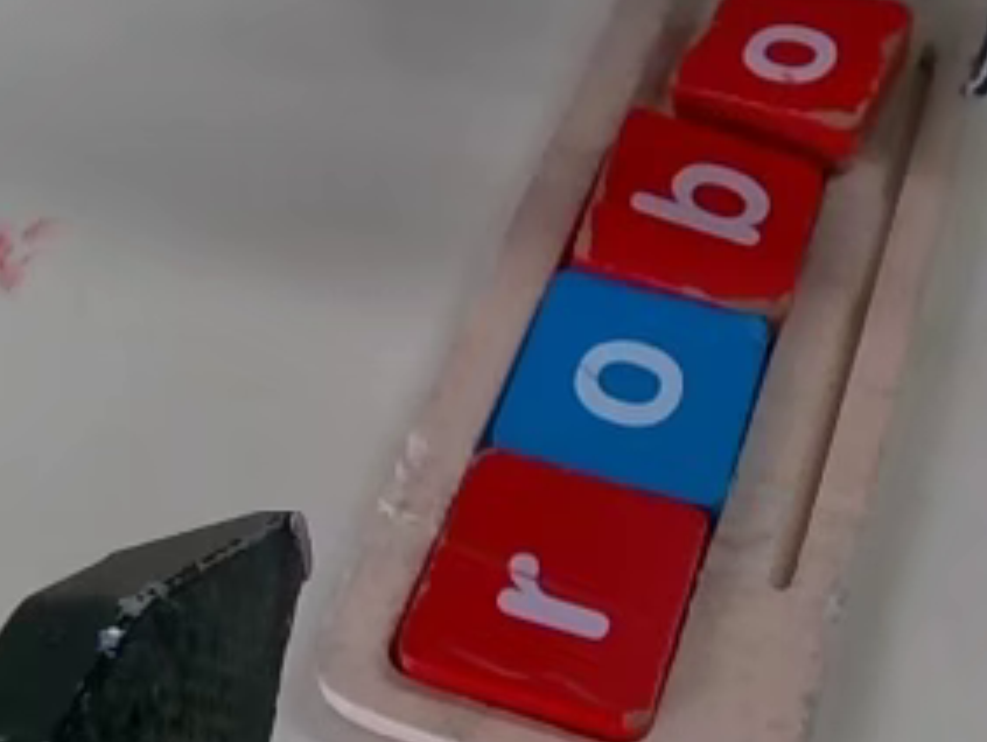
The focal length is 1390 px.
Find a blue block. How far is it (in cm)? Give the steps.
Location: (635, 383)
Edges: (524, 353), (746, 416)
Apparent size = sqrt((746 - 524)^2 + (416 - 353)^2) = 231 px
Physical size ≈ 3.1 cm
Distance from the camera = focal length * physical size / apparent size = 1390 * 3.1 / 231 = 18.7 cm
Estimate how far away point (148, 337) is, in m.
0.190
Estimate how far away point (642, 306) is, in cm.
19.3
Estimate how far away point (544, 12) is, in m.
0.230
